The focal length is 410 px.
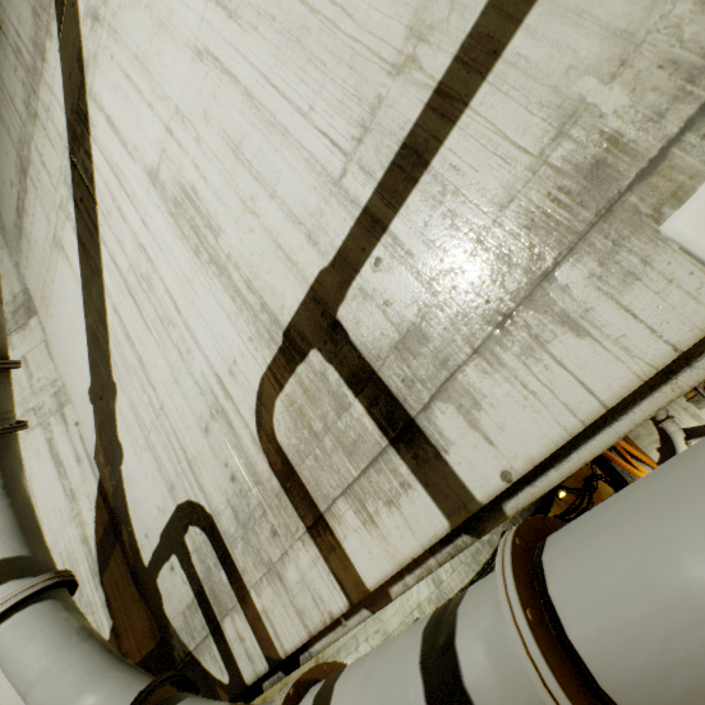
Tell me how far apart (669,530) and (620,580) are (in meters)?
0.15

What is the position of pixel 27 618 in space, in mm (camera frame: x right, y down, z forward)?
(-2253, 1856, 2812)

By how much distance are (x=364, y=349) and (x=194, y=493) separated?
2.05 meters

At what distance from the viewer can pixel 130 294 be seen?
3.72 meters

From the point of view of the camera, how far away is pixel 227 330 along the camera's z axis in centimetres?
276

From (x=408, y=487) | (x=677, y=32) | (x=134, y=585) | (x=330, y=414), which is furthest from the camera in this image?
(x=134, y=585)

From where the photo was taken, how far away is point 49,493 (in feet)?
14.9

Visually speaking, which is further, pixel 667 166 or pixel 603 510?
pixel 667 166

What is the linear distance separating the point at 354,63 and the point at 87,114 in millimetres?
3484

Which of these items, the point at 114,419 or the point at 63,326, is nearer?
the point at 114,419

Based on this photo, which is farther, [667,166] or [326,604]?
[326,604]

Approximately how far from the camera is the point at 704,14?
116 cm

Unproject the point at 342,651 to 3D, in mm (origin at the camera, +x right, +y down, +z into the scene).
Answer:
(-97, 3180, 4171)

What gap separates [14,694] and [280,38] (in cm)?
586

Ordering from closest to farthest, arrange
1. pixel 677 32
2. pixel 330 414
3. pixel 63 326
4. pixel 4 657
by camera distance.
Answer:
1. pixel 677 32
2. pixel 330 414
3. pixel 4 657
4. pixel 63 326

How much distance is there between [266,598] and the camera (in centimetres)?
260

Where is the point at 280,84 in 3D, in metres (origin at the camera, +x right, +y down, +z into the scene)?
(-0.39, -1.45, 2.32)

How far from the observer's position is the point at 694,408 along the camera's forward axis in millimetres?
14931

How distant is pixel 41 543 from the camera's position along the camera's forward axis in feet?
10.6

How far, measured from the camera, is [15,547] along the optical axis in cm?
306

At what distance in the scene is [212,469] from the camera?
296cm

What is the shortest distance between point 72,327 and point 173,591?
316cm

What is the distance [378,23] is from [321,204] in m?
0.80
